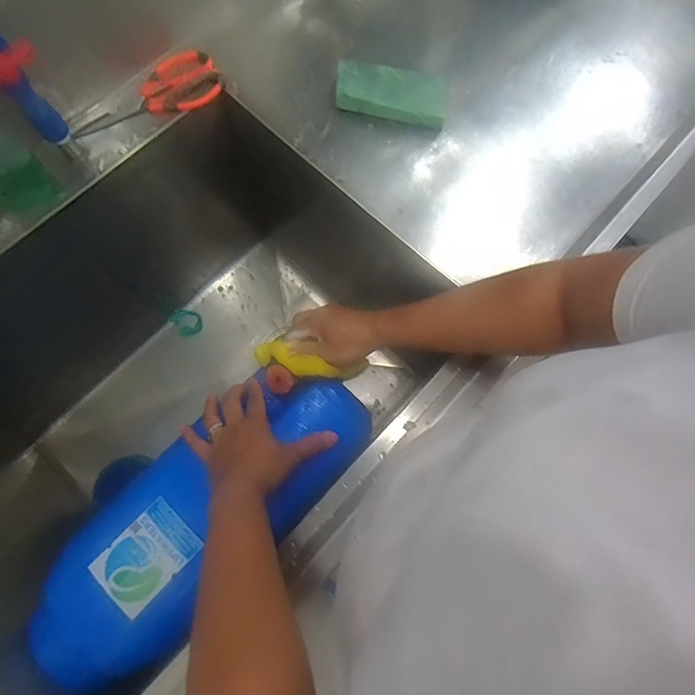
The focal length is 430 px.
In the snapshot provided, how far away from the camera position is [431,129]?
1.844ft

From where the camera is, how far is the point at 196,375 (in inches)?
33.95

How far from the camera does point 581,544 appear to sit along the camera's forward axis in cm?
16.3

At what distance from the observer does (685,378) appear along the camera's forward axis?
0.572 ft

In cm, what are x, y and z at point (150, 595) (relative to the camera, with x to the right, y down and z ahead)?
(-20.6, 26.0, 45.3)

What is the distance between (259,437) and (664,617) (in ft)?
1.26

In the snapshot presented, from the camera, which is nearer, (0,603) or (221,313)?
(0,603)

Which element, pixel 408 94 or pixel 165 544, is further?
pixel 408 94

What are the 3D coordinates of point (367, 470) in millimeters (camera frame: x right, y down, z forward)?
(20, 125, 441)

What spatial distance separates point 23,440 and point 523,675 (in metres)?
0.81

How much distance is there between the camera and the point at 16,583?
0.51 meters

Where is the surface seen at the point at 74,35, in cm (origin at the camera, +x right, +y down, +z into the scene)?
(-35.5, -40.5, 56.1)

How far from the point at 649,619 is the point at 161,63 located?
70.2 cm

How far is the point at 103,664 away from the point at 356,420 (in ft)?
1.21

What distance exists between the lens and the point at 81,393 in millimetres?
782

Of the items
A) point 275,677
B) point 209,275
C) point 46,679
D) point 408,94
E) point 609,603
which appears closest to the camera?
point 609,603

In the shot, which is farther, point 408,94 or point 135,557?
point 408,94

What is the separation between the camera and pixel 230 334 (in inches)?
34.84

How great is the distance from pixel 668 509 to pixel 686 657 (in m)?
0.04

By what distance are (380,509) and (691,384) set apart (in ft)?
0.77

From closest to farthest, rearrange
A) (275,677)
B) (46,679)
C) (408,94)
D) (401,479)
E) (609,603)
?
(609,603) → (275,677) → (401,479) → (46,679) → (408,94)

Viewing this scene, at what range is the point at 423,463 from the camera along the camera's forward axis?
0.32 meters

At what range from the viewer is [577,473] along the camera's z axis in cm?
17.7
